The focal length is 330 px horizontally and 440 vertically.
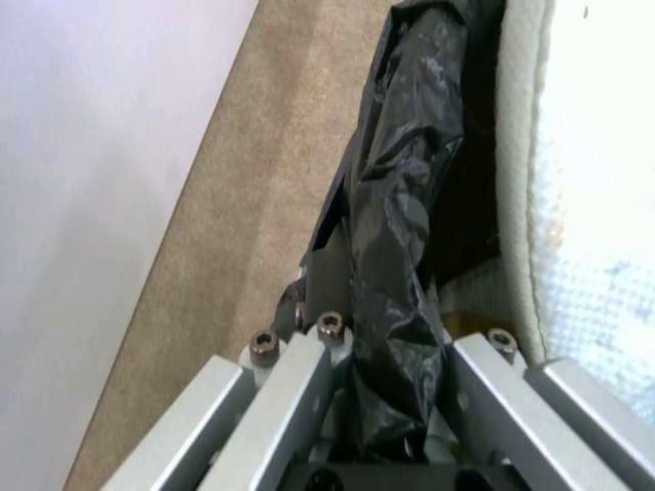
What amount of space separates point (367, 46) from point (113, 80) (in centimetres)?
58.6

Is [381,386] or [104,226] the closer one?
[381,386]

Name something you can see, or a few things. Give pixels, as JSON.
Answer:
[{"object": "white slipper", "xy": [587, 205]}]

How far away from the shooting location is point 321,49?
0.753m

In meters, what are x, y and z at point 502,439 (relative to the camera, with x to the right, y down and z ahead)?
(0.038, 0.032, 0.073)

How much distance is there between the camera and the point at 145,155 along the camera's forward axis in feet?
1.351

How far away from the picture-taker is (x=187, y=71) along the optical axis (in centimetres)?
47.4

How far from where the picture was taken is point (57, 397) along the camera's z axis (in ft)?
1.144

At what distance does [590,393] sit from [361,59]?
766mm

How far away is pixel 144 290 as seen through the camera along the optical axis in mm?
488

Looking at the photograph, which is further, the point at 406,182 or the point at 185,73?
the point at 185,73

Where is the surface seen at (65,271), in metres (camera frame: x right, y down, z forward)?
(-0.253, 0.020, 0.320)

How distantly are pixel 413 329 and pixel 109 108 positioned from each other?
1.194 feet

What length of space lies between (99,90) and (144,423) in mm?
305

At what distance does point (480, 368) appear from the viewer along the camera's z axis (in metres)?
0.081

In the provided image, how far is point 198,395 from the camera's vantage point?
3.02 inches

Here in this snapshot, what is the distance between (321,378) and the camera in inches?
3.38

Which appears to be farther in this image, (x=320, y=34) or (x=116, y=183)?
(x=320, y=34)
